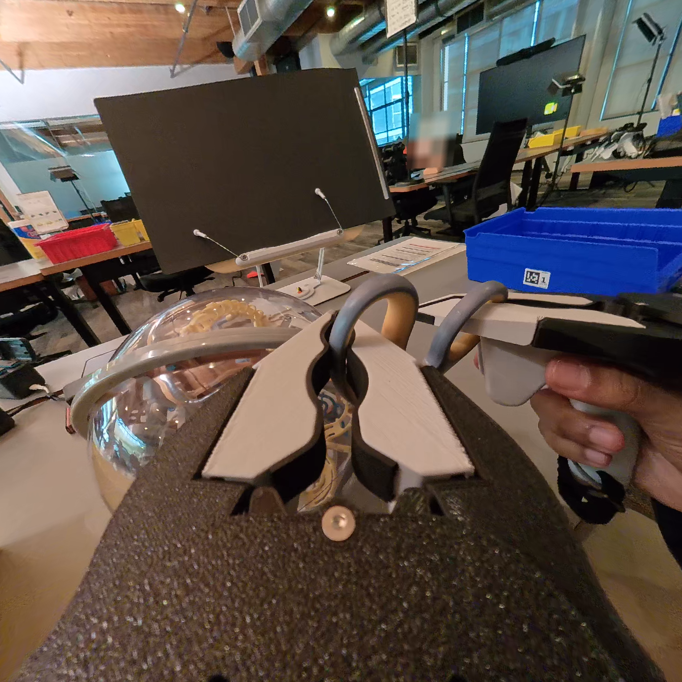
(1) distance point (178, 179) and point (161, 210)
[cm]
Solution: 6.0 cm
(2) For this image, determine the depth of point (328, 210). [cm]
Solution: 56.3 cm
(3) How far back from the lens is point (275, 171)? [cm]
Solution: 52.9 cm
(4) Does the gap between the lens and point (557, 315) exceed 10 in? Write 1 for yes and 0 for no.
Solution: 0
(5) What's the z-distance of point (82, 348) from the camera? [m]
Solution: 2.325 m
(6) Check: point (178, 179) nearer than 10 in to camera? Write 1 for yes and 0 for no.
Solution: 0
